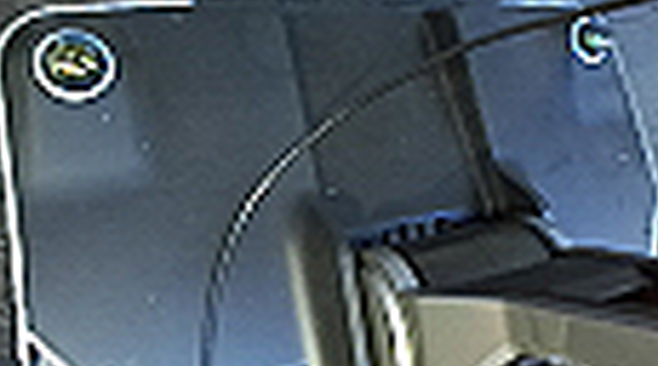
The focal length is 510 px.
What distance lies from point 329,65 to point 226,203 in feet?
0.623

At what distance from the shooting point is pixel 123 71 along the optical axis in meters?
0.421

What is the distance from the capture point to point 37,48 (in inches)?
15.76

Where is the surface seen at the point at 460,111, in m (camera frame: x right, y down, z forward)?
(0.144, -0.078, 0.547)

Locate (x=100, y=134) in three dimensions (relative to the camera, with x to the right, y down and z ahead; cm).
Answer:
(-17.1, -3.7, 40.4)

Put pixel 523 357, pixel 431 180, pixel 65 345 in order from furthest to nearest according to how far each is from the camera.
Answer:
pixel 431 180
pixel 65 345
pixel 523 357

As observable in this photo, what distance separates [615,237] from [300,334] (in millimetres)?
382

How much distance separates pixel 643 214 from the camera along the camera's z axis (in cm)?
57.8

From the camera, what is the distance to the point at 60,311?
0.371 m

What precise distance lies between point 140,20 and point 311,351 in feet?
0.993

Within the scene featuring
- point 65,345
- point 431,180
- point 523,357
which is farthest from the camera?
point 431,180

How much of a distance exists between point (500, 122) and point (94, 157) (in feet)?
1.272

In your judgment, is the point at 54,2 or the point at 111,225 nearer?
the point at 111,225

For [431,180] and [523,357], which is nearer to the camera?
[523,357]

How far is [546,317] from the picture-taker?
244 mm

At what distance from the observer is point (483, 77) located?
54.5cm

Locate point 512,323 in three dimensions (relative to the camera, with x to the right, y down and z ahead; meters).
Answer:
(0.098, 0.075, 0.266)

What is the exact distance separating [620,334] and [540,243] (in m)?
0.215

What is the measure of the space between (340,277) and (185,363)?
5.05 inches

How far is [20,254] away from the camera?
14.65 inches

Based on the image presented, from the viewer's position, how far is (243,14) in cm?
46.8

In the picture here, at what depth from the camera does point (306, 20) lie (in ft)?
1.728
